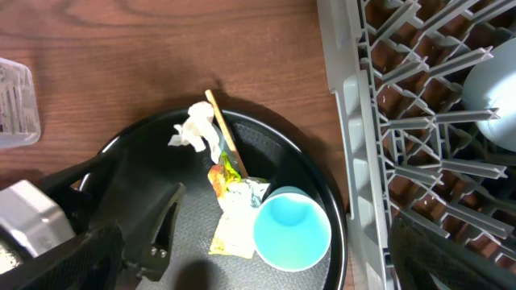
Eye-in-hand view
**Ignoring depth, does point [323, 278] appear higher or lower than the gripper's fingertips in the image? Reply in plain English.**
Point [323, 278] is lower in the image.

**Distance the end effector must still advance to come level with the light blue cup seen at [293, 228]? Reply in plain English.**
The light blue cup seen at [293, 228]: 0.175 metres.

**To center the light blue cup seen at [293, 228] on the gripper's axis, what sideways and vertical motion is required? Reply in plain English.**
To line the gripper up with the light blue cup seen at [293, 228] in its own frame, it should move 0.044 metres right and 0.155 metres down.

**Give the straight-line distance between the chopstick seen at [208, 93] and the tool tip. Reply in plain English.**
The fingertips are 0.241 metres from the chopstick seen at [208, 93].

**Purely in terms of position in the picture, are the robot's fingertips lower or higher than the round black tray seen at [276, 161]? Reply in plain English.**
In the picture, the robot's fingertips appear lower than the round black tray seen at [276, 161].

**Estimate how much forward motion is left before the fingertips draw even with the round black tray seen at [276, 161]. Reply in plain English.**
Roughly 0.222 metres ahead of the tips.

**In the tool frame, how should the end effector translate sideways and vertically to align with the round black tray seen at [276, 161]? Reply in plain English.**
The in-plane displacement from the gripper axis to the round black tray seen at [276, 161] amounts to 0.025 metres right and 0.088 metres down.

